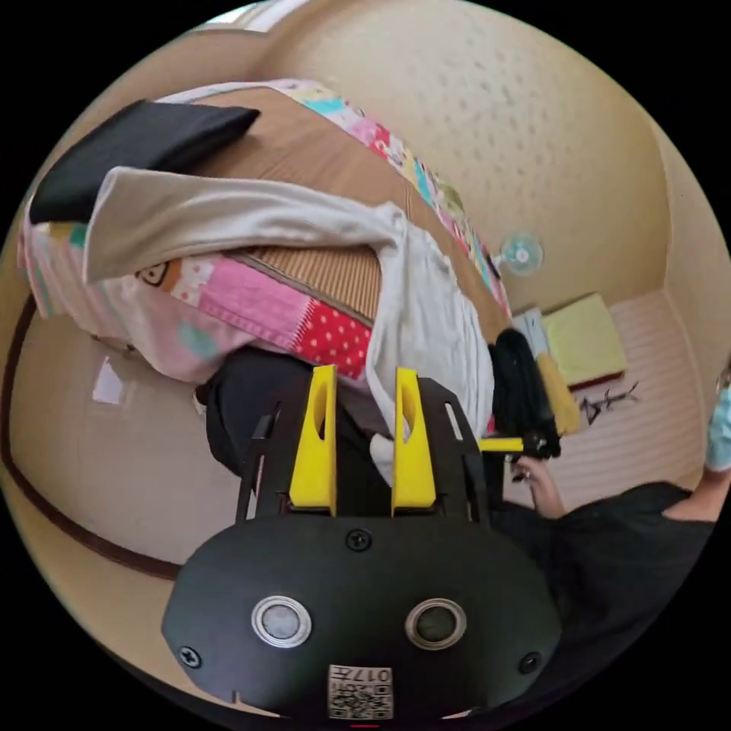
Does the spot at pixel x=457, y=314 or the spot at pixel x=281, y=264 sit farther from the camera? The spot at pixel x=457, y=314.
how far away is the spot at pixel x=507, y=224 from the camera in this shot 1971 millimeters.
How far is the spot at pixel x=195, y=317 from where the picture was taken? 303 millimeters.
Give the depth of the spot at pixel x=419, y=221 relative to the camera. 925 millimeters.
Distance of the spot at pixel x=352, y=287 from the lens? 484 millimeters.
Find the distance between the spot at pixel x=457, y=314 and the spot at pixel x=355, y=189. 627 millimeters.
